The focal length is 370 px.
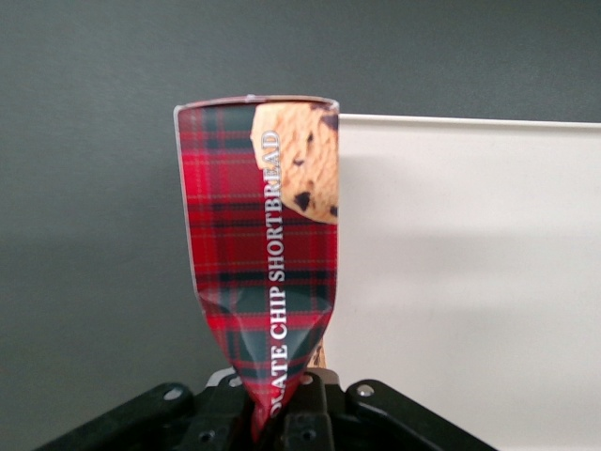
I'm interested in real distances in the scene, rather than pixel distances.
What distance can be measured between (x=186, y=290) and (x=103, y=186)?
94 mm

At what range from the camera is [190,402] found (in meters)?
0.108

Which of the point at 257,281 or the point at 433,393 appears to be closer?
the point at 257,281

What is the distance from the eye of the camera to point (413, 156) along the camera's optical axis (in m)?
0.265

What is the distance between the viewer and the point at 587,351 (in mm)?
298

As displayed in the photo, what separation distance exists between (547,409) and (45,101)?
17.82 inches

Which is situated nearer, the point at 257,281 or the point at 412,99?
the point at 257,281

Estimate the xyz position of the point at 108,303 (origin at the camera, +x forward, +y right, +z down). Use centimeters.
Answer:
(26.8, -14.4, 5.4)

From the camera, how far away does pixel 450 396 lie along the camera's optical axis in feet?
0.972

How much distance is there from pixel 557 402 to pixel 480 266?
0.464ft

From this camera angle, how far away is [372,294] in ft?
0.912

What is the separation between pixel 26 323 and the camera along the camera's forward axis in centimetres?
26.7

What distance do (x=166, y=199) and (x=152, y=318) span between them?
9.0 centimetres

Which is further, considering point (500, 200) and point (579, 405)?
point (579, 405)

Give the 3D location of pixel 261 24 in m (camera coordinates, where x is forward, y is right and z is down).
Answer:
(0.246, -0.028, -0.139)

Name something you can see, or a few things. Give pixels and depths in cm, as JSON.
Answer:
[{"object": "box", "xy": [268, 253], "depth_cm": 8.6}, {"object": "tray", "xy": [470, 283], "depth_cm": 28.2}]

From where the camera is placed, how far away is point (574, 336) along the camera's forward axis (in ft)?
0.968

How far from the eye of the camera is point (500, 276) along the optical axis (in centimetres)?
28.3
